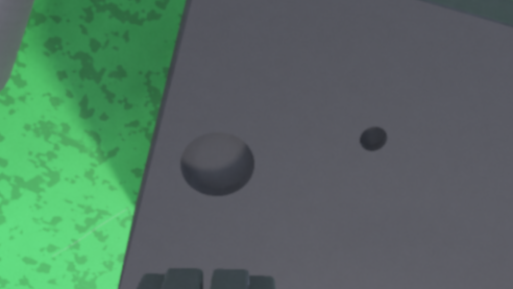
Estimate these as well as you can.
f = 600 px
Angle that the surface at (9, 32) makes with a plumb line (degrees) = 16
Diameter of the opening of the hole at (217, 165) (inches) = 0.7
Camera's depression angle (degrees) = 61
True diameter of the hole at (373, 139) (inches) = 0.3
